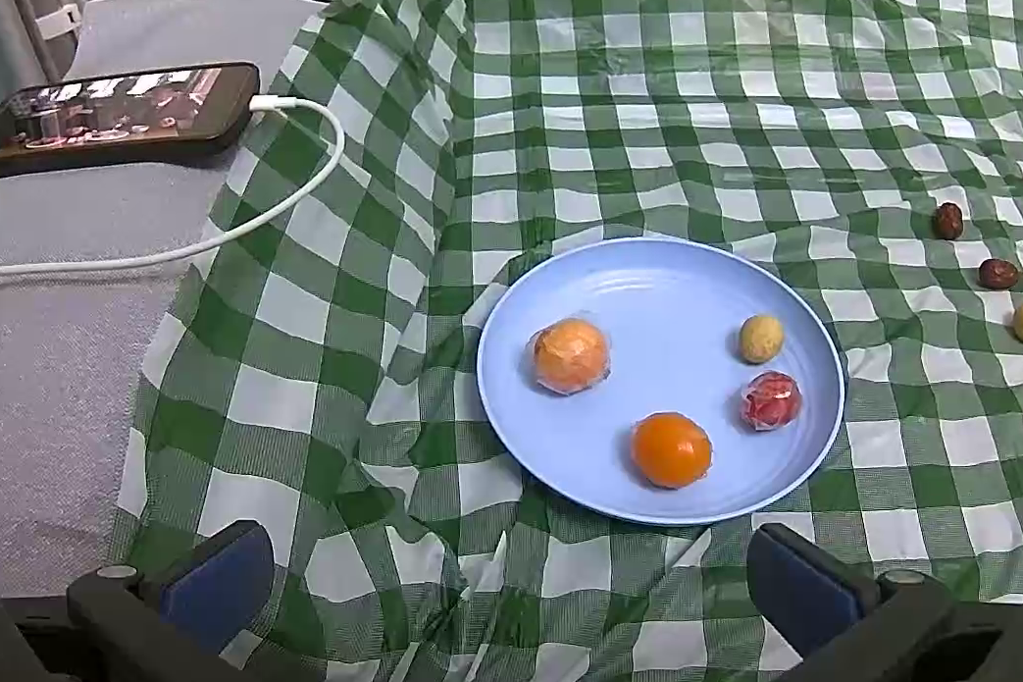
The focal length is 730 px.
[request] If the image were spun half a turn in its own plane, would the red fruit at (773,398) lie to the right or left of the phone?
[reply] left
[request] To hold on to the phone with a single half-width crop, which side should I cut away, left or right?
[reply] right
